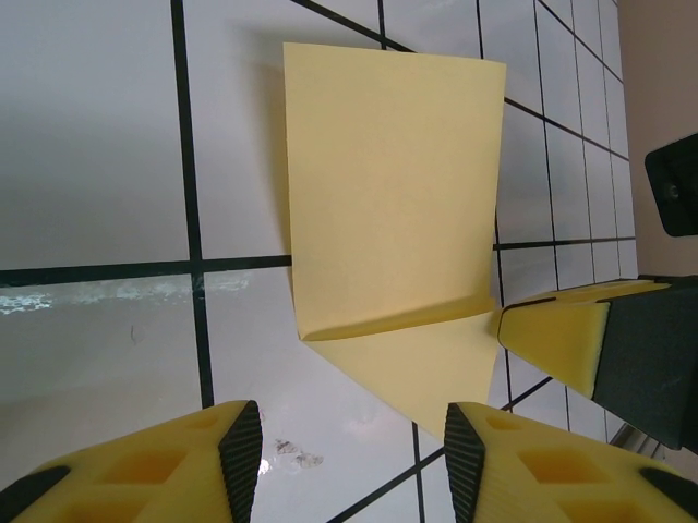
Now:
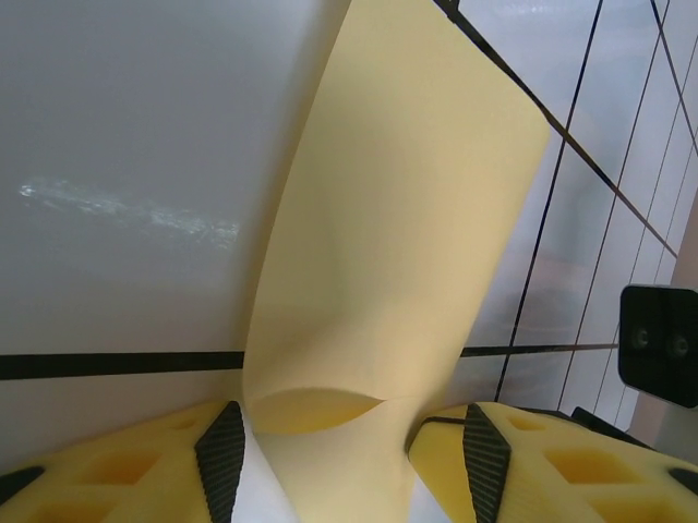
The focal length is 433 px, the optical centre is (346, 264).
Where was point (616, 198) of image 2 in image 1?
[546, 124]
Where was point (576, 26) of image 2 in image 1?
[465, 17]
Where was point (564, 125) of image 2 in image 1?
hidden
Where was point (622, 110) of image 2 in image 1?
[524, 59]
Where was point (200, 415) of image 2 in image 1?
on the gripper
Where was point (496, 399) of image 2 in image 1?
[501, 284]
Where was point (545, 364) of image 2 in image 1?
[533, 257]
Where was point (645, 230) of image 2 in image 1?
[584, 143]
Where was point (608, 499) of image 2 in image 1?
on the gripper
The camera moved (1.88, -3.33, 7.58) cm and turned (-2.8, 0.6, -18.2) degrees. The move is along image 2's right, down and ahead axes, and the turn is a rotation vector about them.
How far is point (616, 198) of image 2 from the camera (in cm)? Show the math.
In image 1: (546, 124)
Lens distortion: small
Without the rotation = (546, 124) rotated by (2.8, -0.6, 18.2) degrees = (580, 171)
Disparity in x = 580 - 616 = -36 px
Pixels from centre = 580 - 346 = 234 px
Depth = (focal length * move right - pixels from centre * move ahead) / disparity = (433 * 1.88 - 234 * 7.58) / (-36) = (814.04 - 1773.72) / (-36) = -959.68 / (-36) = 26.7 cm
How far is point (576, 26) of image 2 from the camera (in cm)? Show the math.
In image 1: (465, 17)
Lens distortion: small
Without the rotation = (465, 17) rotated by (2.8, -0.6, 18.2) degrees = (539, 40)
Disparity in x = 539 - 576 = -37 px
Pixels from centre = 539 - 346 = 193 px
Depth = (focal length * move right - pixels from centre * move ahead) / disparity = (433 * 1.88 - 193 * 7.58) / (-37) = (814.04 - 1462.94) / (-37) = -648.9 / (-37) = 17.5 cm
